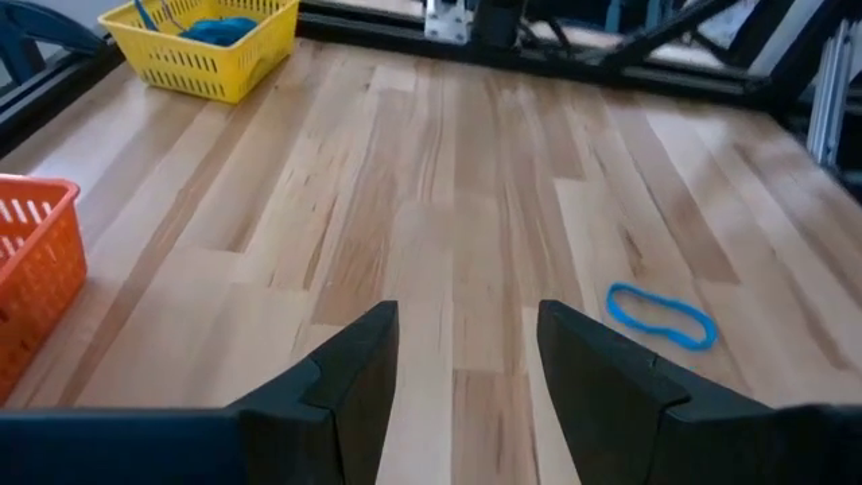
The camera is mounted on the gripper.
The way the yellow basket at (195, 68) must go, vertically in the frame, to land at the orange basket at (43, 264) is down.
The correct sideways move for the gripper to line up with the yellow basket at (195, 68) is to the left.
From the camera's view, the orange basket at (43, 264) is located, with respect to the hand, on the left.
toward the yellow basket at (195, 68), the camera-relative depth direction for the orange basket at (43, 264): farther
